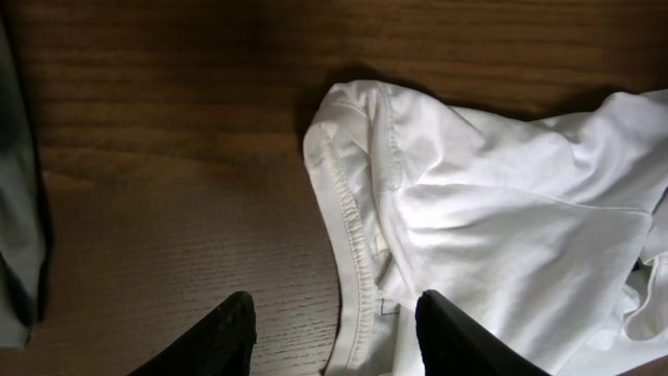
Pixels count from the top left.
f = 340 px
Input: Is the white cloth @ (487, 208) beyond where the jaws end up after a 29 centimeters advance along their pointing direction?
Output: Nope
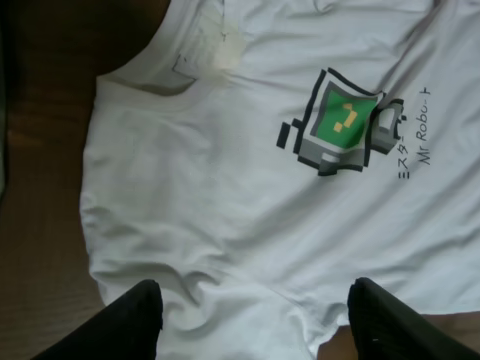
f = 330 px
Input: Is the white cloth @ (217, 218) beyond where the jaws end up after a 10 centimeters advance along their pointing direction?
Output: Yep
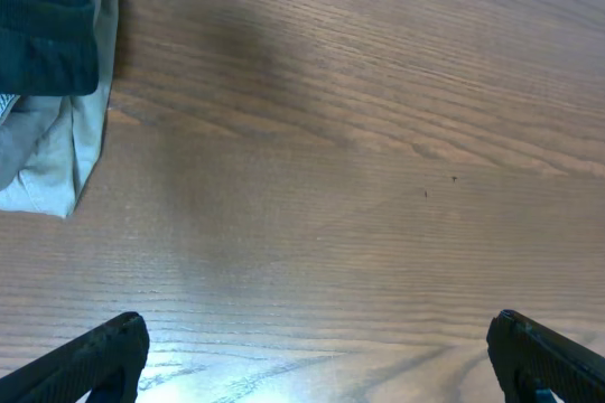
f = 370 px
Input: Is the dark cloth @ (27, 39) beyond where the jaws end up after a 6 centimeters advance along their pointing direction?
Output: Yep
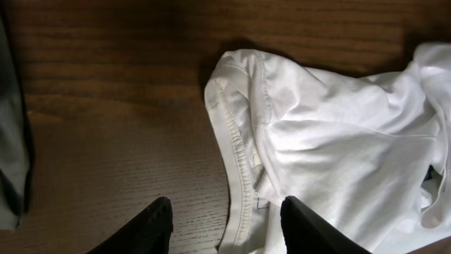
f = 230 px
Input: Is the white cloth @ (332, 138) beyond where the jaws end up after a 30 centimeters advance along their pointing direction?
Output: Nope
